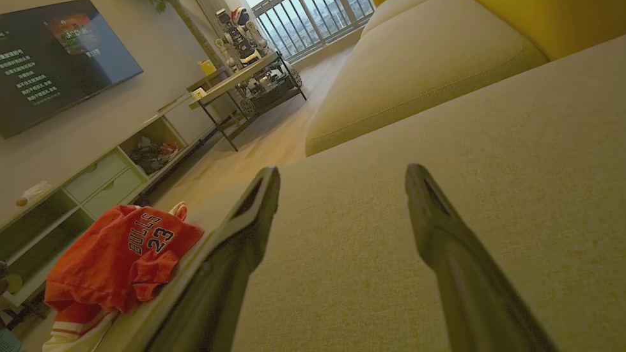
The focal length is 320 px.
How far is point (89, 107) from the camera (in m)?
2.429
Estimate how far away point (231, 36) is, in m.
3.004
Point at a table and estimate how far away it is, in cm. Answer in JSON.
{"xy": [222, 87], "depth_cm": 231.7}
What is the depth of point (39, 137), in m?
2.073
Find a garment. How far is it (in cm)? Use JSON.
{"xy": [113, 262], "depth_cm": 41.6}
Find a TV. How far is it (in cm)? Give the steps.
Location: (30, 61)
Endpoints: (9, 12), (59, 112)
Size in pixels = √((59 - 9)² + (112 - 12)²) = 112 px
Real size ≈ 78.3 cm
Distance from the camera = focal length · real size / size in pixels = 320 · 78.3 / 112 = 223.7 cm
